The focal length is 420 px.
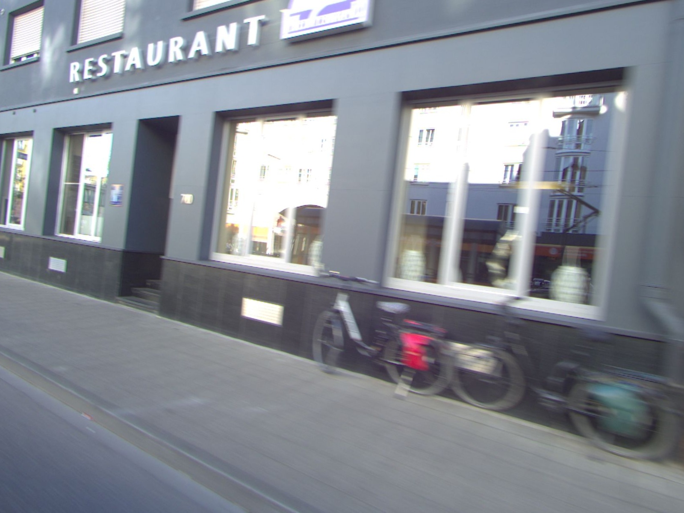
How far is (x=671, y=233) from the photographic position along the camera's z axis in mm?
3623

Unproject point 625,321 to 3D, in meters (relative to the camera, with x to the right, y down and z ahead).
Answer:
(2.59, 0.57, 3.75)

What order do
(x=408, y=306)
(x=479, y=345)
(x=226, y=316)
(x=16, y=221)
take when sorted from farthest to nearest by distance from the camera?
(x=16, y=221), (x=226, y=316), (x=408, y=306), (x=479, y=345)

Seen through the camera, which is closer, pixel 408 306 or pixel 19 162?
pixel 408 306

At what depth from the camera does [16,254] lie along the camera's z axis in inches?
406

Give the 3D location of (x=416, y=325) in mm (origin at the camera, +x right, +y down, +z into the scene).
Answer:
(777, 696, 4372)

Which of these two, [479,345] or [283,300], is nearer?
[479,345]

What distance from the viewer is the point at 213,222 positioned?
7092 mm

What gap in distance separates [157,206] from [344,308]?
5458 mm

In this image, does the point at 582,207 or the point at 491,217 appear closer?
the point at 582,207

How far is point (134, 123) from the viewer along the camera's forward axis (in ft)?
26.6

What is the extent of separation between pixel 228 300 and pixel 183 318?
1098 mm

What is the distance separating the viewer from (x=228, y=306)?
251 inches

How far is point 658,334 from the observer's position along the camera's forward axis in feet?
11.6

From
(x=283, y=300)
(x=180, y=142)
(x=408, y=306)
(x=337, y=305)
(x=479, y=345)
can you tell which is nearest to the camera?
(x=479, y=345)

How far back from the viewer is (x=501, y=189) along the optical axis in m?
10.5

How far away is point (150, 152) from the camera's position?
835cm

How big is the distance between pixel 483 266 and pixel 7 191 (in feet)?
50.3

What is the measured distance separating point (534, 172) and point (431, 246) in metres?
5.23

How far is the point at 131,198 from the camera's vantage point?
8.07 meters

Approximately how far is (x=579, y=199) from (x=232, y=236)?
331 inches

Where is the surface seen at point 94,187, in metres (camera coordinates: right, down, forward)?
(-5.26, -1.40, 9.19)

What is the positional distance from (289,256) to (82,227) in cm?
599
